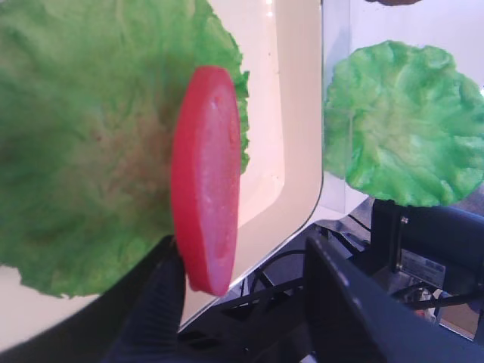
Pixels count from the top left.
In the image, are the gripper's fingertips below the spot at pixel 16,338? No.
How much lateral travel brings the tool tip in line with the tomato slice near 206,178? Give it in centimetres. Left: 1.1 centimetres.
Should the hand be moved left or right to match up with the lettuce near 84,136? Left.
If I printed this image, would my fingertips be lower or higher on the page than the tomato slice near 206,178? Lower.
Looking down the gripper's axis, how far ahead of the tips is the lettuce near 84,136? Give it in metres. About 0.019 metres.
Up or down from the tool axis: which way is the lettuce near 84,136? Up.
